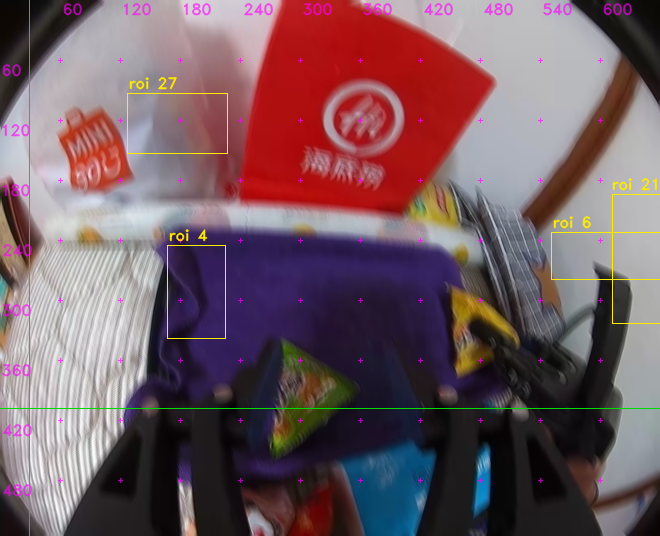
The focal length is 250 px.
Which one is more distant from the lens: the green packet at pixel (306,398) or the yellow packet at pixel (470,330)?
the yellow packet
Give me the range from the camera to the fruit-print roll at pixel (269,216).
245 mm
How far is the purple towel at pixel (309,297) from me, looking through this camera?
254 mm
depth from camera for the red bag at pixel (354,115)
218 mm
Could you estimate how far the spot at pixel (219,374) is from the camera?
179 mm
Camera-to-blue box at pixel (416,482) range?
118 mm
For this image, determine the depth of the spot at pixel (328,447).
167 mm
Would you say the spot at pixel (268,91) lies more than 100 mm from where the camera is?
yes
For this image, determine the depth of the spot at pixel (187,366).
168 mm
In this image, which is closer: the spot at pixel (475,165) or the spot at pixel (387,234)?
the spot at pixel (387,234)
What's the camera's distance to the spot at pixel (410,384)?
80 mm
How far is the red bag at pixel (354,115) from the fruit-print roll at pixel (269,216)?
137 mm
